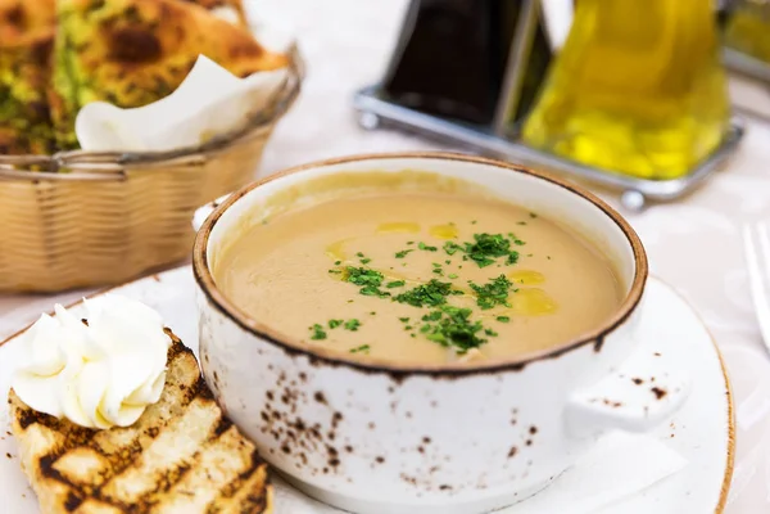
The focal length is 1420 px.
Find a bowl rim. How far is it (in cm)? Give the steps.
Pixel: (404, 368)
Endpoints: (193, 271), (643, 283)
Apparent size = sqrt((643 - 193)^2 + (283 - 271)^2) = 450 px
Actual size ≈ 11.8 cm
Distance from the camera = focal length * actual size / apparent size = 1420 * 11.8 / 450 = 37.2 cm
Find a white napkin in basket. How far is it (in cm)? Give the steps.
Pixel: (180, 112)
Endpoints: (80, 140), (285, 79)
Apparent size = sqrt((285 - 80)^2 + (140 - 79)^2) = 214 px
Actual size ≈ 7.8 cm
Distance from the camera = focal length * actual size / apparent size = 1420 * 7.8 / 214 = 51.8 cm
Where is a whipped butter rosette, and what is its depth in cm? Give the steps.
Pixel: (95, 363)
Endpoints: (13, 387), (171, 341)
Apparent size = sqrt((171 - 13)^2 + (387 - 341)^2) = 165 px
Actual size ≈ 4.7 cm
Distance from the camera = focal length * actual size / apparent size = 1420 * 4.7 / 165 = 40.4 cm
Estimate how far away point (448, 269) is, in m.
0.433
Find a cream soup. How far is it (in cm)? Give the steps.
Pixel: (419, 278)
Endpoints: (214, 270), (619, 285)
Apparent size = sqrt((619 - 214)^2 + (285 - 270)^2) = 405 px
Actual size ≈ 12.1 cm
Distance from the camera = focal length * actual size / apparent size = 1420 * 12.1 / 405 = 42.4 cm
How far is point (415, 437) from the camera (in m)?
0.363
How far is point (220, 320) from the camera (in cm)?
37.8
